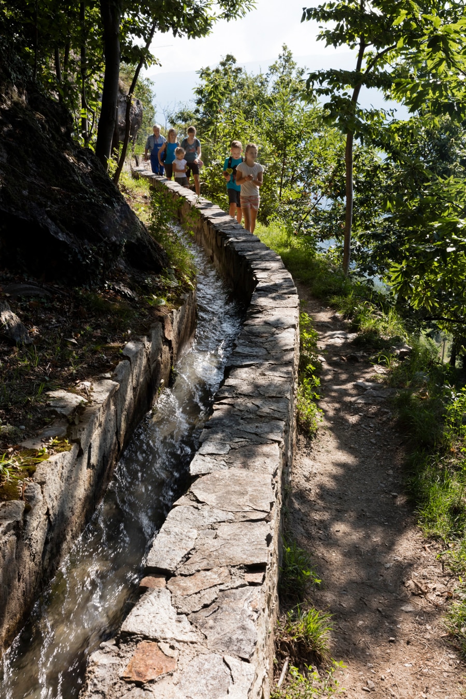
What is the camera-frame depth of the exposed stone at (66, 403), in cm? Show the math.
Edges: (47, 391), (83, 403)
True span across the line of sight ≈ 23.4 cm
Span in the image = √((83 − 47)² + (403 − 391)²) = 38 px
Focal length ≈ 490 px
Distance from the camera = focal length × true span ÷ span in the image = 490 × 23.4 ÷ 38 = 301.7 cm
